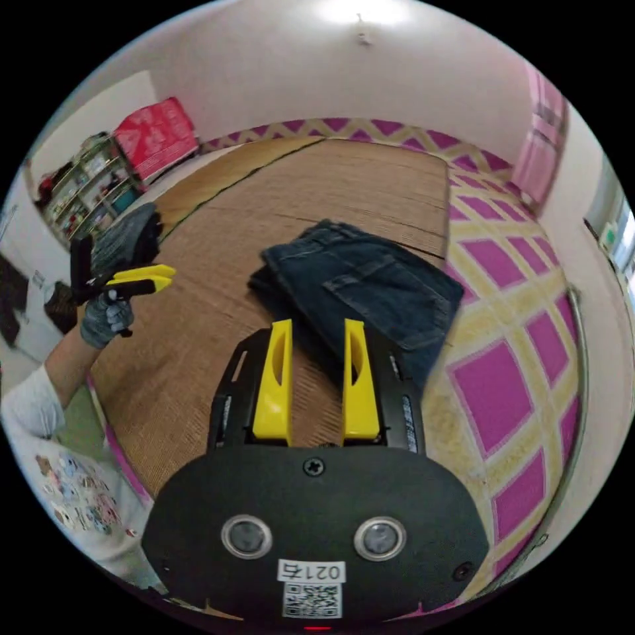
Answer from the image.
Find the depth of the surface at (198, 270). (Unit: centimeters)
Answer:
~44 centimeters
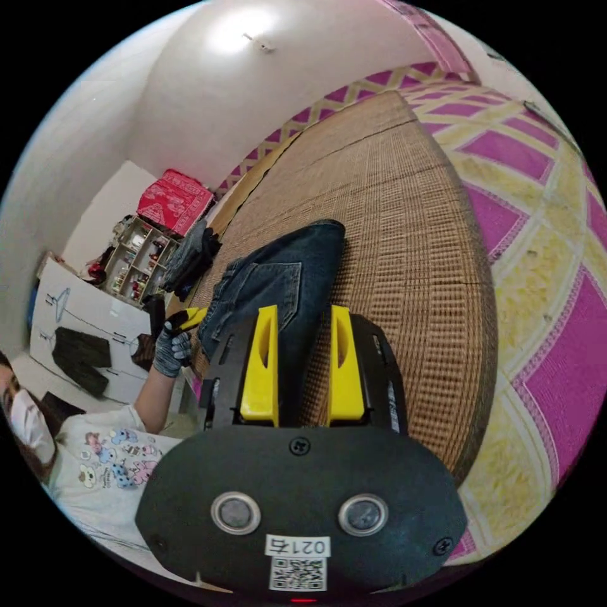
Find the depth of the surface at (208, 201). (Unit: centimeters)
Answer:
~272 centimeters
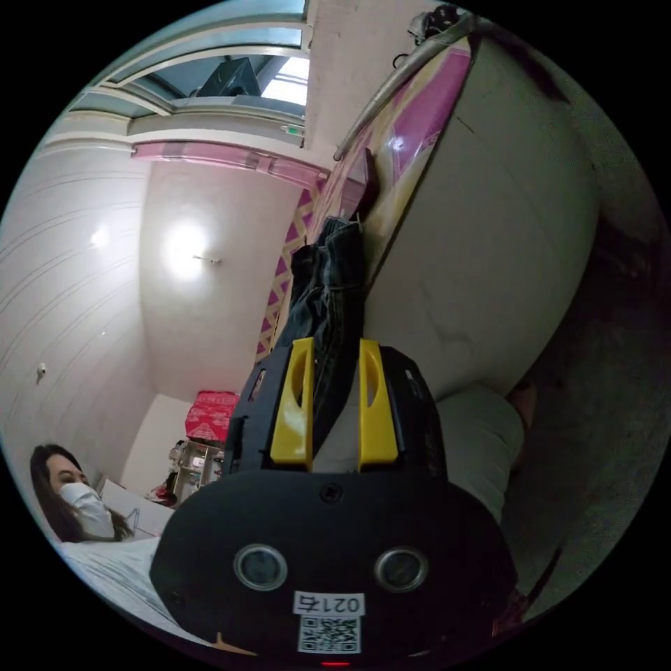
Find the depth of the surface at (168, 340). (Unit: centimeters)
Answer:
~290 centimeters
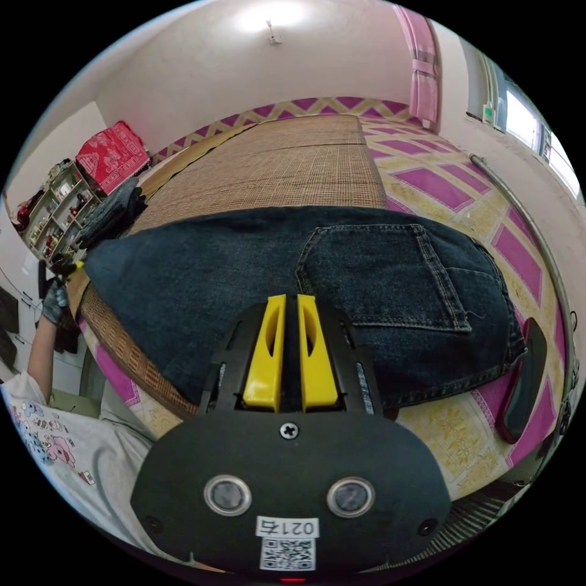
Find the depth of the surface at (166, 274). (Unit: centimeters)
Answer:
~30 centimeters
